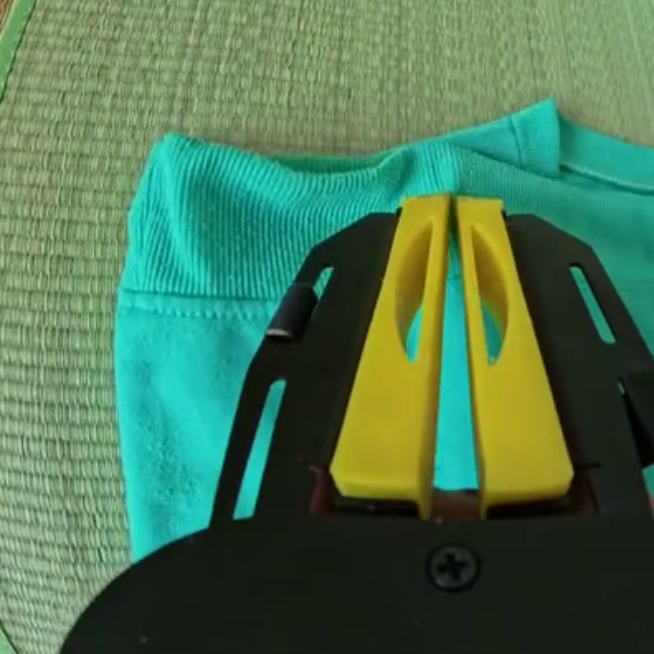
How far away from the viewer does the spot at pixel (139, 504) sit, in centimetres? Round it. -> 17 centimetres
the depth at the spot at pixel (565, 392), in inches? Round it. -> 3 inches
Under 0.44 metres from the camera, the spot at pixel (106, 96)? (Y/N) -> Y
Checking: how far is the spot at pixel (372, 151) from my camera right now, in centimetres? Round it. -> 21 centimetres
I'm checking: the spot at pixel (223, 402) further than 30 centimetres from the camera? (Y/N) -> N
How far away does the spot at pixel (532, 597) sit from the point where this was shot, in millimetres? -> 48 millimetres
